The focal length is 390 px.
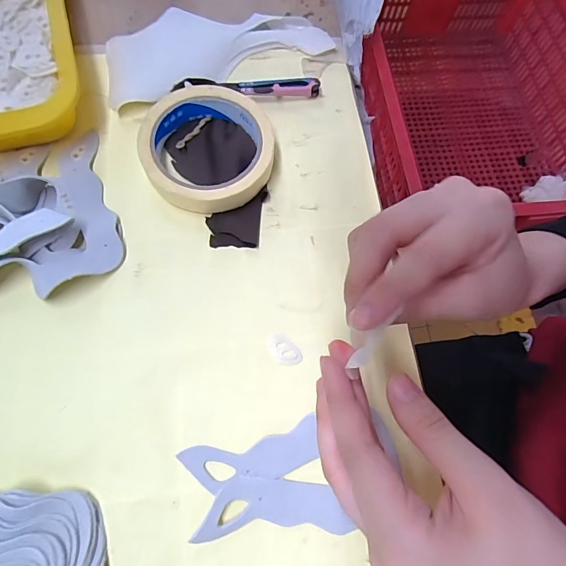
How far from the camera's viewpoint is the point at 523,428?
0.304m

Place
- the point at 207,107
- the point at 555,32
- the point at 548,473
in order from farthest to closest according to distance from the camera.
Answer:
1. the point at 555,32
2. the point at 207,107
3. the point at 548,473

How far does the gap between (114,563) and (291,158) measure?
0.293 metres

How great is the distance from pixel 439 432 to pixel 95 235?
245mm

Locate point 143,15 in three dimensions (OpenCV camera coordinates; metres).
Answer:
(-0.128, -0.246, 0.360)

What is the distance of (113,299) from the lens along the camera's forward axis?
0.874 ft

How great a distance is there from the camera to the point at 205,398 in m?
0.251

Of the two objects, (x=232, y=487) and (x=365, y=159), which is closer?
(x=232, y=487)

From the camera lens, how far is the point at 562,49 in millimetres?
770

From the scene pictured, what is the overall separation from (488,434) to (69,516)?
1.020 feet

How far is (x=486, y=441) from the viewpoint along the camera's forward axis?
32.7 cm

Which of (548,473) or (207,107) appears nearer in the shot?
(548,473)

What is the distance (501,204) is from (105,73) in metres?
0.330

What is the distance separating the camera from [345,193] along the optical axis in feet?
1.013

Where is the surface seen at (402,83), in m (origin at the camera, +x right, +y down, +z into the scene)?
(0.266, -0.444, 0.873)

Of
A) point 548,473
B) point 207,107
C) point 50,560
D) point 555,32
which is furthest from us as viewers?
point 555,32

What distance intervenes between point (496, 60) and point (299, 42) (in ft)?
2.604

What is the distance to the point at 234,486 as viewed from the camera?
0.233m

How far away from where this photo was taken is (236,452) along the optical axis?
241 mm

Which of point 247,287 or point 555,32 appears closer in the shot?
point 247,287

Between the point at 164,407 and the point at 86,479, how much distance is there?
0.189 ft

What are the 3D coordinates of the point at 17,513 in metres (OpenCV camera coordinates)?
(-0.141, 0.123, 0.208)

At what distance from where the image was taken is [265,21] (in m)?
0.355
